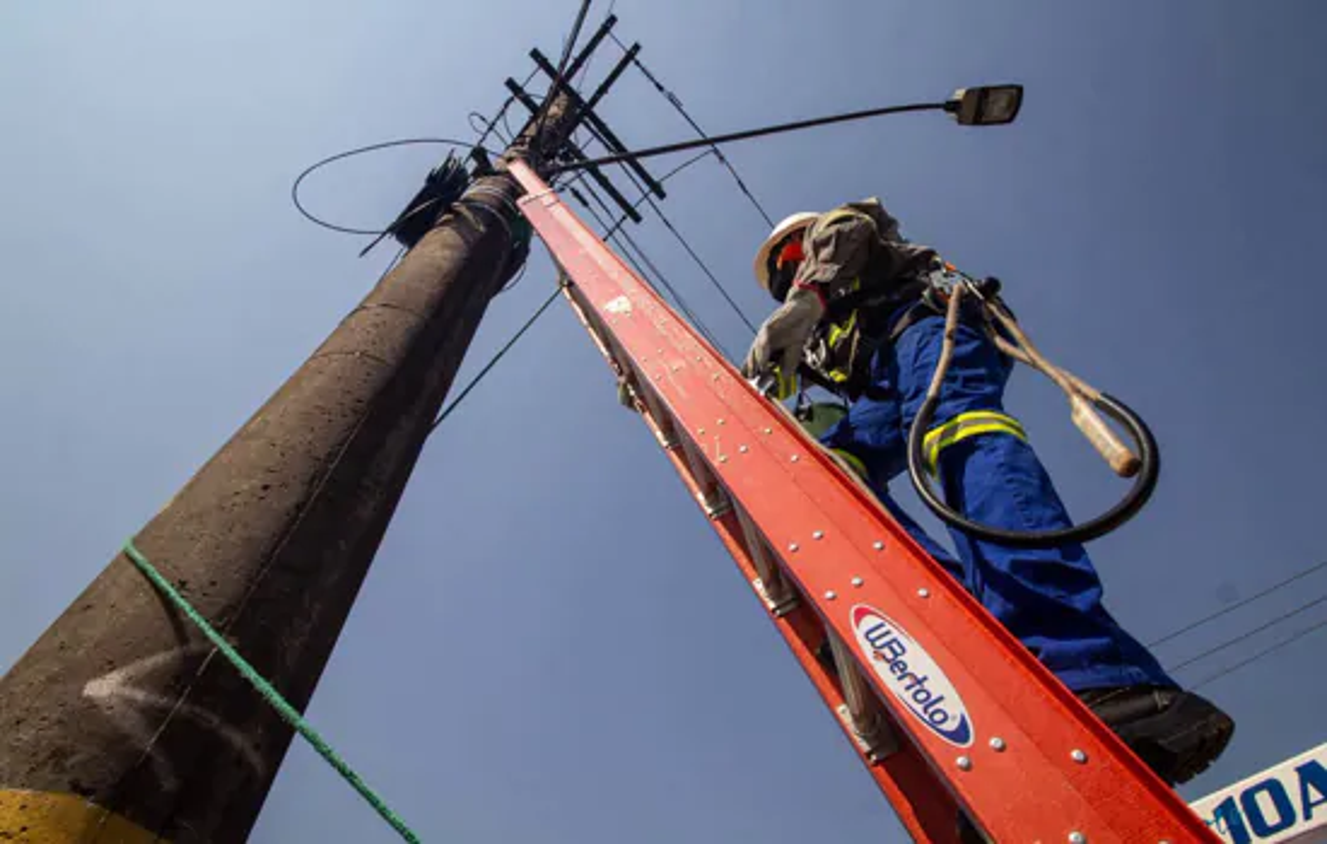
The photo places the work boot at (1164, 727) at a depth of 1.35 meters.
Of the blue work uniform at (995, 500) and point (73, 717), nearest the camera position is point (73, 717).
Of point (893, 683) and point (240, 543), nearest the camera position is point (893, 683).
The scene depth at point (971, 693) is 1.22 meters.
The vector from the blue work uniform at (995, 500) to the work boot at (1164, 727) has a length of 0.47 meters.
